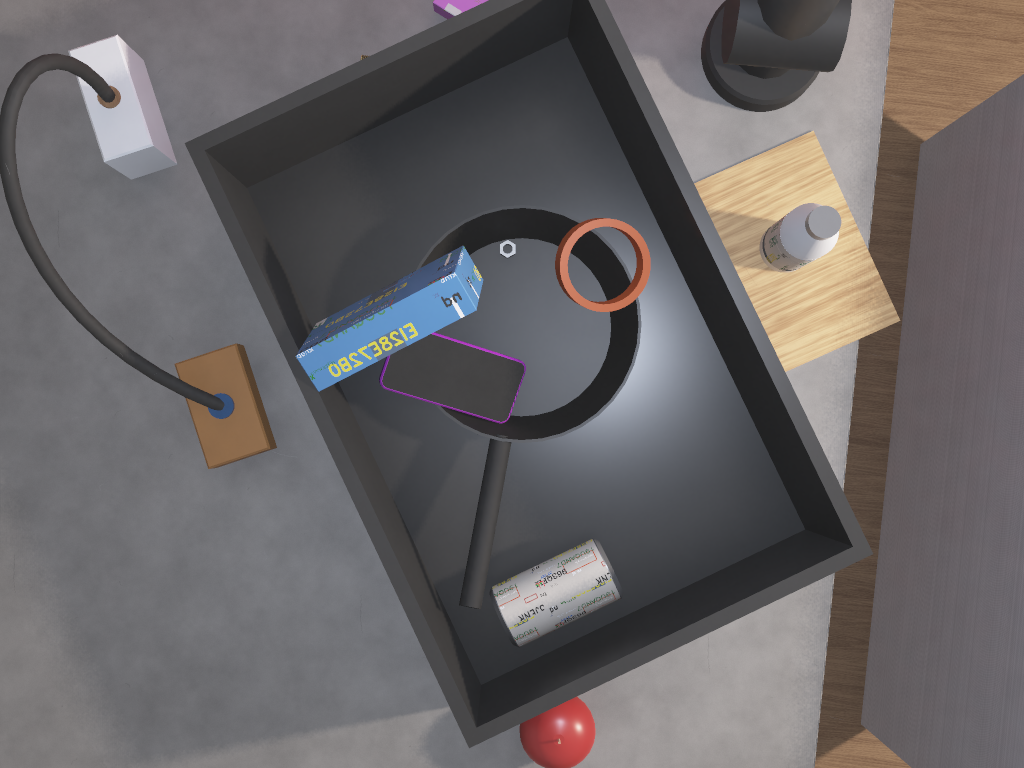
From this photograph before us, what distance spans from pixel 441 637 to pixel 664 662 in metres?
0.261

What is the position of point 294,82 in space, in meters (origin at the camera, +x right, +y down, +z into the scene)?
(-0.229, -0.318, 1.214)

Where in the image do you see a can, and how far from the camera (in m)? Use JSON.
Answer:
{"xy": [555, 593], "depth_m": 1.127}

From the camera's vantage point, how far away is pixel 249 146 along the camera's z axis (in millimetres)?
1085

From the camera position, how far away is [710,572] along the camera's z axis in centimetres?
119.4

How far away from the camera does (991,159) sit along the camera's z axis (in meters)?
1.681

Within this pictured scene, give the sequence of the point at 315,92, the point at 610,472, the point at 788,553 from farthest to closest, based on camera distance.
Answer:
the point at 610,472 → the point at 788,553 → the point at 315,92

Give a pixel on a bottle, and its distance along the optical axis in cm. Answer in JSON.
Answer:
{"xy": [800, 237], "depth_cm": 107.9}

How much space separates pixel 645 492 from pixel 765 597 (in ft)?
0.676

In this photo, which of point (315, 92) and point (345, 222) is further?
point (345, 222)

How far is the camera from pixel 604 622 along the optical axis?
1.192 meters

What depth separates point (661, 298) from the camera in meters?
1.203

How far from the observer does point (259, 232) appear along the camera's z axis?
114.2 centimetres

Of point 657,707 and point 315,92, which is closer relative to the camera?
point 315,92

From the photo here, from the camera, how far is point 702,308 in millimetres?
1184

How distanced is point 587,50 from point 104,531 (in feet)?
2.293

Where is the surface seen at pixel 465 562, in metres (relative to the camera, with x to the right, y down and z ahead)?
(-0.048, 0.185, 1.194)

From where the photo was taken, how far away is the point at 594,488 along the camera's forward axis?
119.6 cm

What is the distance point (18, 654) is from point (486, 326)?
1.945 feet
